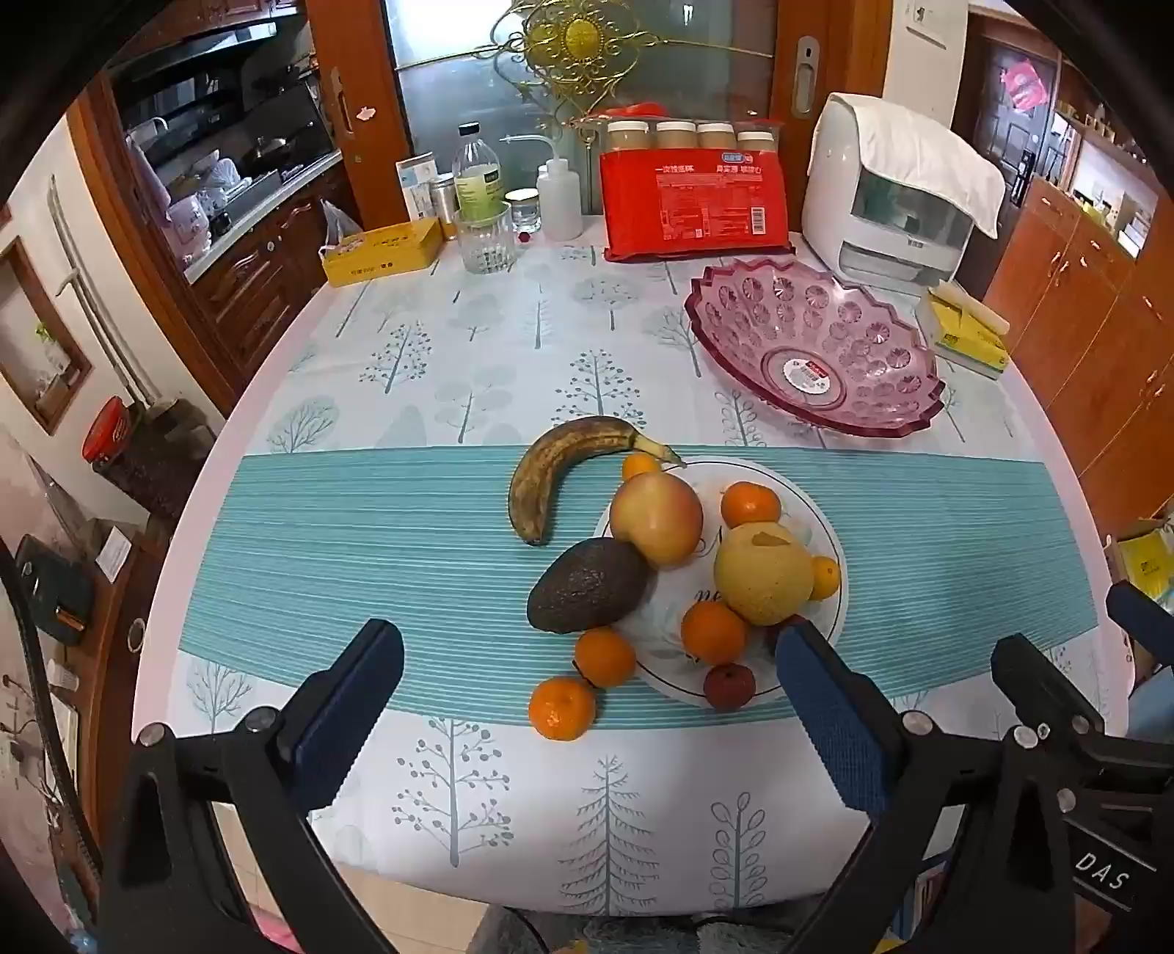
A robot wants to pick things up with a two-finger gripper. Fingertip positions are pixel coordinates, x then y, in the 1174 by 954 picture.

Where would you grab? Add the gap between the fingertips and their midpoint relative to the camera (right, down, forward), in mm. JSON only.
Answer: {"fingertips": [[535, 572], [642, 627]], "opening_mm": 82, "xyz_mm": [2, 68, 294]}

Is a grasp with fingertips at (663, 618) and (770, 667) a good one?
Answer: Yes

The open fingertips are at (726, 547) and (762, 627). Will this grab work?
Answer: No

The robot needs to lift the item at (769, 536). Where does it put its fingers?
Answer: [[724, 528], [764, 649]]

